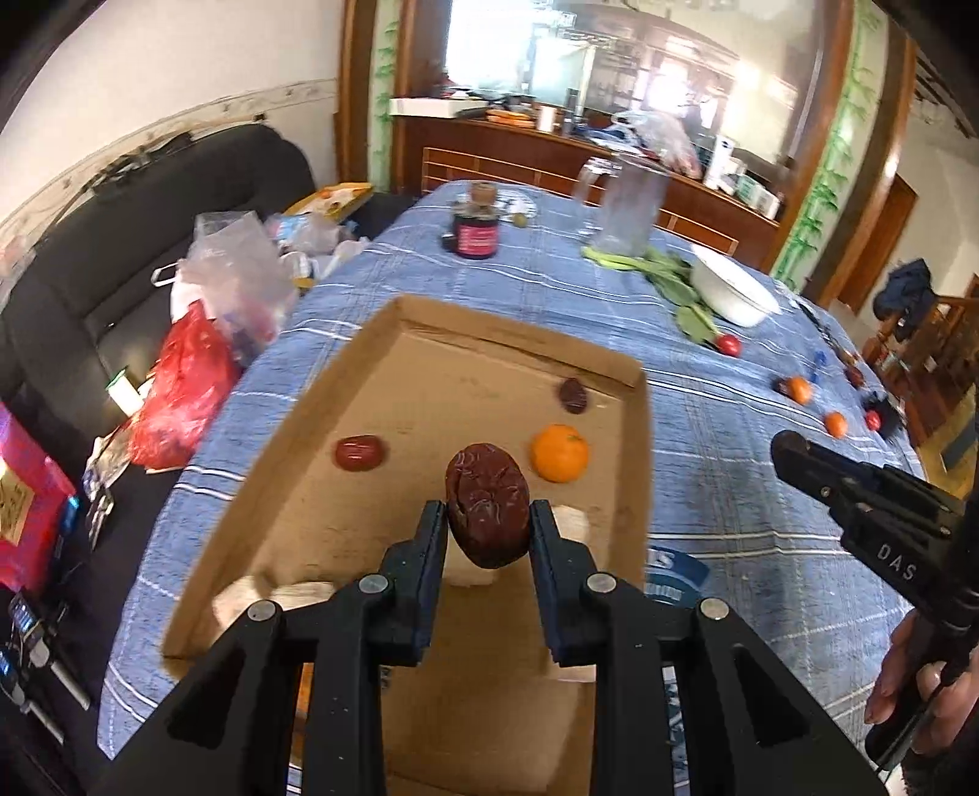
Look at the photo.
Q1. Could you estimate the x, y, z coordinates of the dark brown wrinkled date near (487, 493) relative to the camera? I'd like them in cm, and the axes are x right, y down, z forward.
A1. 0.0, 2.4, 11.2

